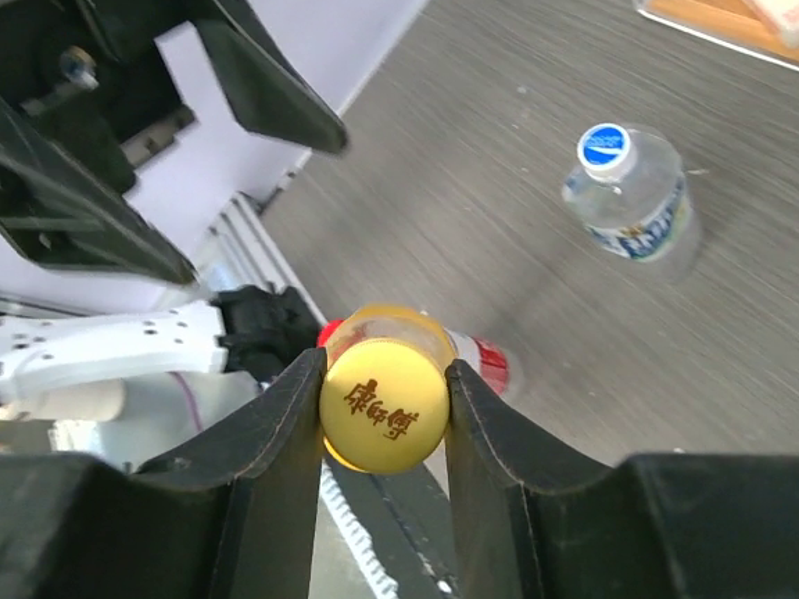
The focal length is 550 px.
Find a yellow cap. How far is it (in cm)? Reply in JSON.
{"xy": [383, 394], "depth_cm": 12.0}
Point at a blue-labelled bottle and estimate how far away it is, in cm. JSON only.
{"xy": [626, 190], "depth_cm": 33.5}
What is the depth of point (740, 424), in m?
0.413
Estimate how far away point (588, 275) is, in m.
0.506
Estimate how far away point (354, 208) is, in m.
0.696
